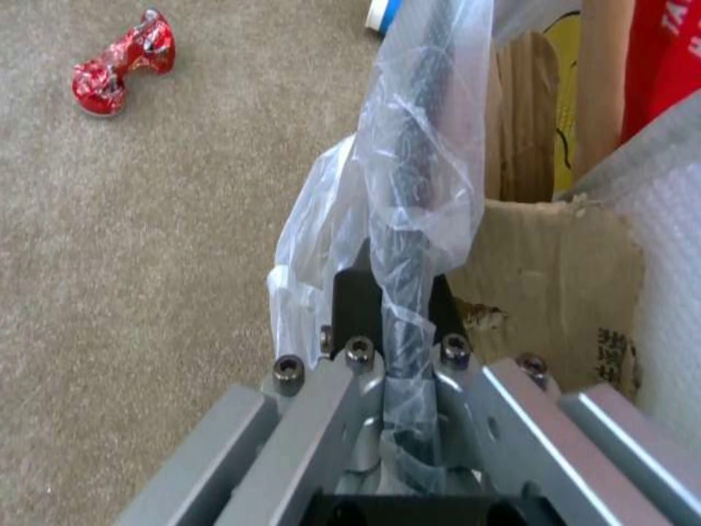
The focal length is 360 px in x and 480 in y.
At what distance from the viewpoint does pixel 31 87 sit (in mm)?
422

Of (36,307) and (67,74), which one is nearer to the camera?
(36,307)

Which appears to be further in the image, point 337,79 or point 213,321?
point 337,79

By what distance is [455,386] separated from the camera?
0.09 m

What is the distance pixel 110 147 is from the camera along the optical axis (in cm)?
41.3

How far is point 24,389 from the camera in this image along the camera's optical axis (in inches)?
12.52

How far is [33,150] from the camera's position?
15.59 inches

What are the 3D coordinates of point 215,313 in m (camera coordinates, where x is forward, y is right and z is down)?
(0.370, -0.139, 0.037)

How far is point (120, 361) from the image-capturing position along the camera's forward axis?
0.34 m

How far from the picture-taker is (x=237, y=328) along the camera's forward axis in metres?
0.37

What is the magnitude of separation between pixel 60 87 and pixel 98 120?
0.06 m

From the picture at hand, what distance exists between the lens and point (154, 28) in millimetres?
420

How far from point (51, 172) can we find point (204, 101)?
0.584 feet

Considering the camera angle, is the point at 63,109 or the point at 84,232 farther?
the point at 63,109

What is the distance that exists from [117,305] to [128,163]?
0.13 metres

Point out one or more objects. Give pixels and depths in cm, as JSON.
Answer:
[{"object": "red wrapper", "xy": [123, 65], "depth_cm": 41.4}]

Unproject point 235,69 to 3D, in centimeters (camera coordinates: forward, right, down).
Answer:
(48.4, -15.5, -20.1)

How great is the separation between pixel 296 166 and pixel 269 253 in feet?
0.32
